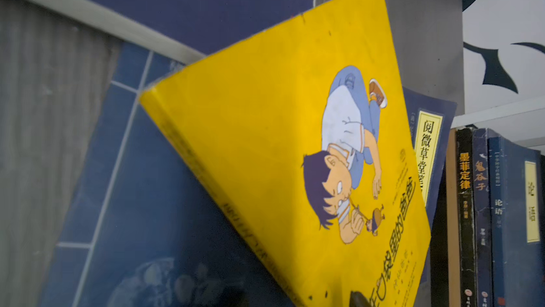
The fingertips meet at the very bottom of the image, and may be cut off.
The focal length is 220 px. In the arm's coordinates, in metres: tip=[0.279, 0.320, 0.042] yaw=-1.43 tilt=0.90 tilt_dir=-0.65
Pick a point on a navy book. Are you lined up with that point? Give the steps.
Navy book: pixel (519, 282)
Where the gripper would land, going straight down: (295, 302)
Gap right in the image ≈ 0.281 m
Gap up in the image ≈ -0.039 m (measured parallel to the ground, though from here the point appears above the landing spot)
Image right, in the arm's axes = (cos(yaw), sin(yaw)) = (cos(-1.43), sin(-1.43)) = (0.140, -0.990)
Image up, in the arm's axes = (-sin(yaw), cos(yaw)) = (0.990, 0.140)
Move = gap right * image right + gap up * image up = 0.281 * (0.140, -0.990) + (-0.039) * (0.990, 0.140) = (0.001, -0.284) m
Target = tip + move = (0.279, 0.320) + (0.001, -0.284) = (0.280, 0.036) m
Length of the move = sqrt(0.001^2 + (-0.284)^2) = 0.284 m
Lined up (within 0.02 m)? 0.284 >= 0.02, so no
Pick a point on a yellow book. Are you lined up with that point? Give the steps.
Yellow book: pixel (283, 120)
Where the gripper would land, going straight down: (295, 302)
Gap right in the image ≈ -0.012 m
Gap up in the image ≈ 0.070 m
Image right, in the arm's axes = (cos(yaw), sin(yaw)) = (cos(-1.43), sin(-1.43)) = (0.140, -0.990)
Image up, in the arm's axes = (-sin(yaw), cos(yaw)) = (0.990, 0.140)
Move = gap right * image right + gap up * image up = -0.012 * (0.140, -0.990) + 0.070 * (0.990, 0.140) = (0.068, 0.022) m
Target = tip + move = (0.279, 0.320) + (0.068, 0.022) = (0.347, 0.342) m
Length of the move = sqrt(0.068^2 + 0.022^2) = 0.071 m
Lined up (within 0.02 m)? 0.071 >= 0.02, so no
